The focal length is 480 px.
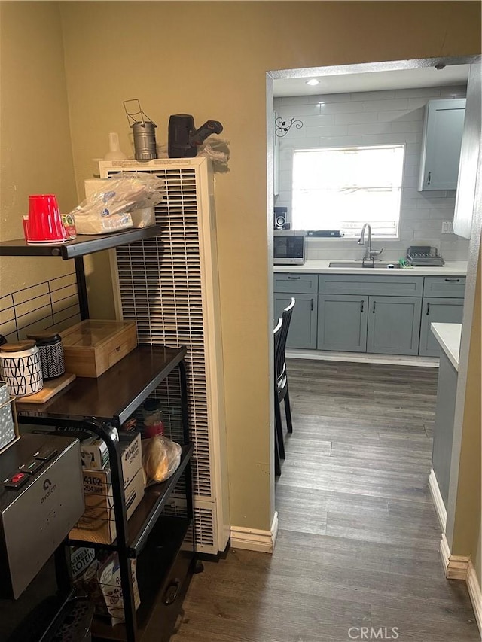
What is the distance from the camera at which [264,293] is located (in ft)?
6.29

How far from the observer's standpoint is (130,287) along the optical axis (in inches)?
74.8

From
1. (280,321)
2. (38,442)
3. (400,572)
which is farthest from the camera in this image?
(280,321)

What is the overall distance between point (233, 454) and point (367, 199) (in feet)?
11.5

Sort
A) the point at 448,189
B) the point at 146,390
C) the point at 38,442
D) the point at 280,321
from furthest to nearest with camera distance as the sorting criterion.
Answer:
the point at 448,189 → the point at 280,321 → the point at 146,390 → the point at 38,442

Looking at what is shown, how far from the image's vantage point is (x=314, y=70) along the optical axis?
1.70 m

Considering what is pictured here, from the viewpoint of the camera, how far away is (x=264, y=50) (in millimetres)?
1693

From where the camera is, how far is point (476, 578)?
6.28 ft

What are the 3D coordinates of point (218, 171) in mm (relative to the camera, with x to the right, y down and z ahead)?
(-88, -577, 1833)

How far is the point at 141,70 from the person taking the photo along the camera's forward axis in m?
1.81

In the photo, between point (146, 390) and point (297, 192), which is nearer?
point (146, 390)

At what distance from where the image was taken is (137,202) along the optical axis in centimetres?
156

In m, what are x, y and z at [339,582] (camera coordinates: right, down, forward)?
(0.42, 1.11, 2.03)

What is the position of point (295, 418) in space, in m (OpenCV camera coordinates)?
(0.40, 0.71, 3.49)

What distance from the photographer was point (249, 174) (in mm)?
1806

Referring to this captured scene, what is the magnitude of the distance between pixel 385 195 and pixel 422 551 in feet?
11.6

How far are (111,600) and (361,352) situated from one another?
3424 mm

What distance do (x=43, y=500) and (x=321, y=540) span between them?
1.65 meters

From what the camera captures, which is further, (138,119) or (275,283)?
(275,283)

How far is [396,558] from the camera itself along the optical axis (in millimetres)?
2158

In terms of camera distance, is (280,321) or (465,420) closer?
(465,420)

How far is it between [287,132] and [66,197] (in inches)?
134

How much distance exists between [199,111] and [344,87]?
3061mm
